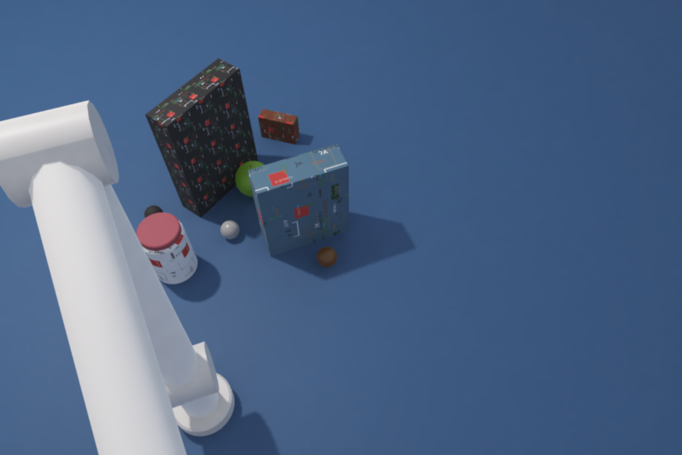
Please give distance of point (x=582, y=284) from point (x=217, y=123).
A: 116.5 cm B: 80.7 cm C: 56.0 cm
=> B
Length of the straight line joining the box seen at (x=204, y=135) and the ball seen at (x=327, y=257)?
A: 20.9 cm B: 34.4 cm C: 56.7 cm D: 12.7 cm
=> B
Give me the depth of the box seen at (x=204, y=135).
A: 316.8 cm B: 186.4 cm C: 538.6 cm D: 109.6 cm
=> D
